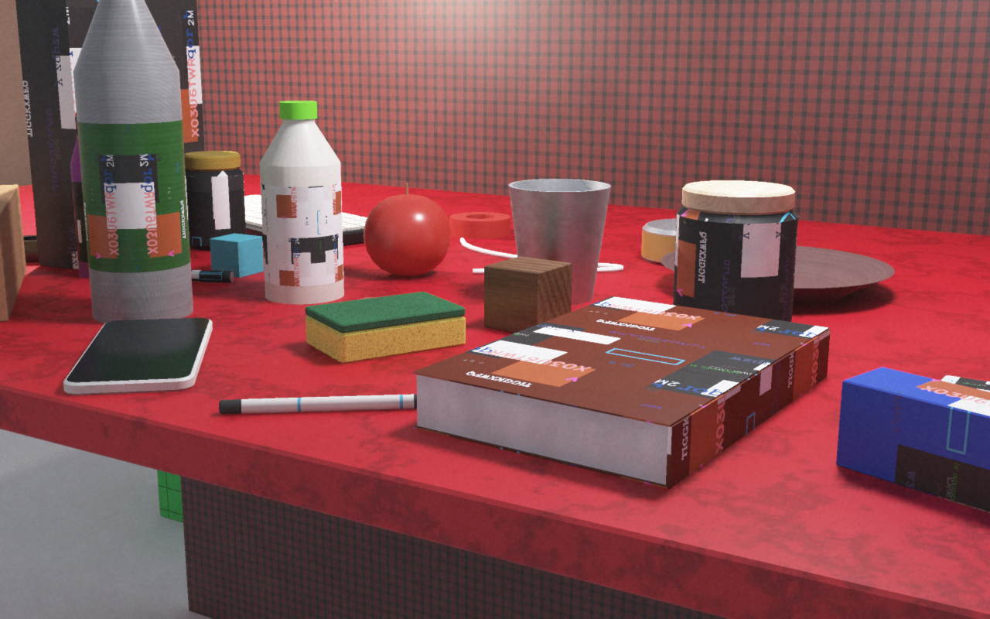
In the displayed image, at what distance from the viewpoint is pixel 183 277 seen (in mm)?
895

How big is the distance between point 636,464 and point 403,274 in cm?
50.1

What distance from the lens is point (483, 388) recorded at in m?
0.62

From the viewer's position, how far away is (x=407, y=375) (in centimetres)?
74.9

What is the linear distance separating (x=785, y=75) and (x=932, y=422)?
874mm

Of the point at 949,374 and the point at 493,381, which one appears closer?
the point at 493,381

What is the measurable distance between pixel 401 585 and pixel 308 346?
107.0cm

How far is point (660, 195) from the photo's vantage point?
4.790 ft

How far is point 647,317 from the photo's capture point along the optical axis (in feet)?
2.52

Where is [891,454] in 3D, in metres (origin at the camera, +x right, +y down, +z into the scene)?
(0.195, 0.071, 0.570)

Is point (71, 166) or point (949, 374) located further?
point (71, 166)

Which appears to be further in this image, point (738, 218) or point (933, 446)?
point (738, 218)

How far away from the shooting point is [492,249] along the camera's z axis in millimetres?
1184

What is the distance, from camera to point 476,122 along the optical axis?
157.4cm

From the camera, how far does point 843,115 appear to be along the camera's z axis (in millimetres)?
1328

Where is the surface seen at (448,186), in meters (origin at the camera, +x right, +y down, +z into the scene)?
(-0.064, -0.172, 1.617)

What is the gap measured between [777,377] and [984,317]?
32.3 centimetres
